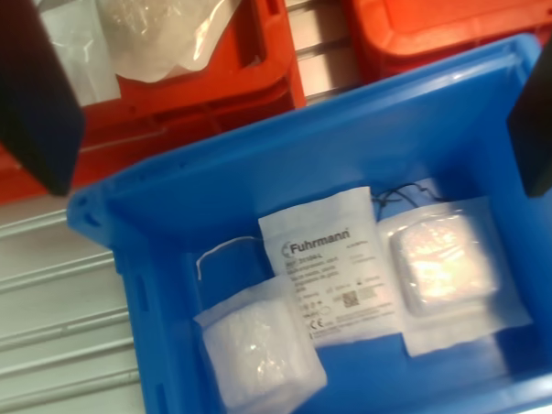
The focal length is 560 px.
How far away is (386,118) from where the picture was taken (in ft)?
0.879

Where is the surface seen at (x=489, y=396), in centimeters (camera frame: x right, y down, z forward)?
(8.2, 7.3, 21.6)

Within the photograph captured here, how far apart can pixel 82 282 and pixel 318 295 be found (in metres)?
0.169

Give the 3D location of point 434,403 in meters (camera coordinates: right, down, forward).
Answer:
(0.091, 0.113, 0.324)

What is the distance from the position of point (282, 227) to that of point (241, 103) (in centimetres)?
7.9

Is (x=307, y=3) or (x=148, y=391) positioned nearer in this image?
(x=148, y=391)

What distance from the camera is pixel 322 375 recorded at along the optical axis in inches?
11.93

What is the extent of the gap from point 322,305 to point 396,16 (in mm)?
193

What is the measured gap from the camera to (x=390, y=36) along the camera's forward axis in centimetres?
31.6

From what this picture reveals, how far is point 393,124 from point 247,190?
0.085 meters

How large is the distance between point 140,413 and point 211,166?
0.180m

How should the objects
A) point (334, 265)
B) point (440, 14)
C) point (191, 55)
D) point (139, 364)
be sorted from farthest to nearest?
point (191, 55) → point (440, 14) → point (334, 265) → point (139, 364)

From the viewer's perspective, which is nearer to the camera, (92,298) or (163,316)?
(163,316)

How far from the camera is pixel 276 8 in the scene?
33.4 cm

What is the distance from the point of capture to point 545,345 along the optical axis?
0.321m

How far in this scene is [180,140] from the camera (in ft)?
1.198

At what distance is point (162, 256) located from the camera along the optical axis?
1.101 ft

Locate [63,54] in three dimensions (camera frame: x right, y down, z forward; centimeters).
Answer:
(-15.2, -10.9, 40.4)

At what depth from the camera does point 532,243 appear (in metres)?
0.298

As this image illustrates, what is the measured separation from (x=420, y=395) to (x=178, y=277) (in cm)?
16.2

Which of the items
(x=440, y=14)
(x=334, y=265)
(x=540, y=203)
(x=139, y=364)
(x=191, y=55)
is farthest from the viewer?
(x=191, y=55)

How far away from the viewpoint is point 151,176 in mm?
267

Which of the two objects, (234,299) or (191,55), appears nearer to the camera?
(234,299)
